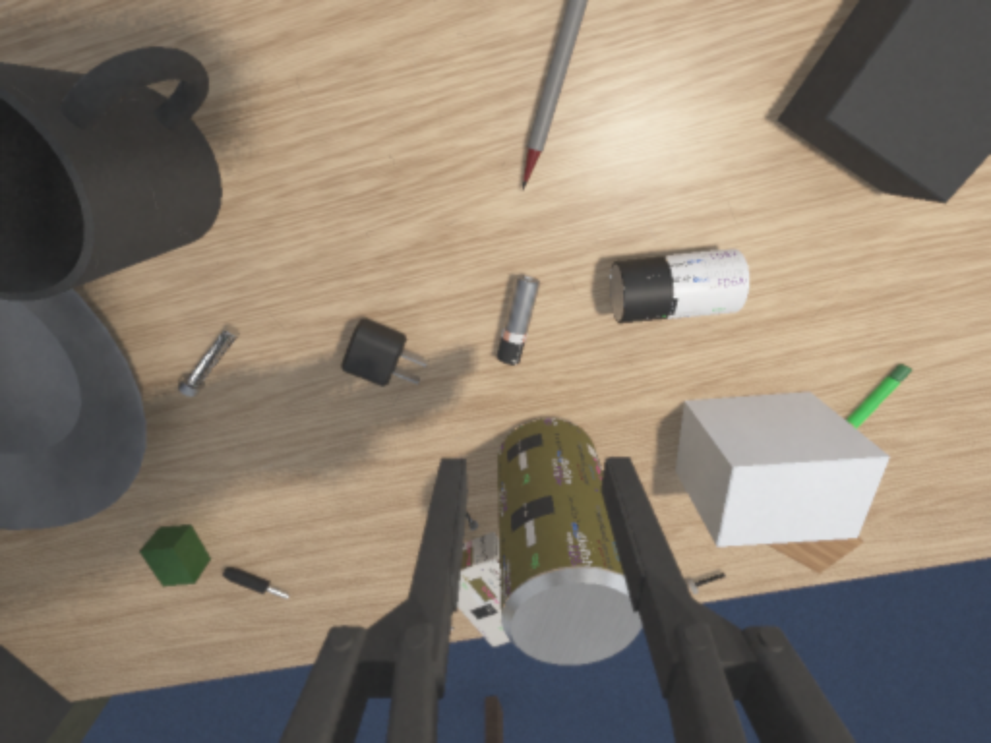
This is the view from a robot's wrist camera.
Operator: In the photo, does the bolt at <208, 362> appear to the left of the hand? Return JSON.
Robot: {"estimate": true}
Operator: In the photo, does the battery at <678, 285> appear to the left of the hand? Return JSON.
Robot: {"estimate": false}
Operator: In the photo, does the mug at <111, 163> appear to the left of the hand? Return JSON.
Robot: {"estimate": true}
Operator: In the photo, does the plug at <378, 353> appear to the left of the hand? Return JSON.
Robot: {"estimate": true}
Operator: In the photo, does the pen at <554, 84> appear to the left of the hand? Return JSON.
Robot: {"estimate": false}
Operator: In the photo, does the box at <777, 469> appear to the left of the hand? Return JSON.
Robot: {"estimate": false}
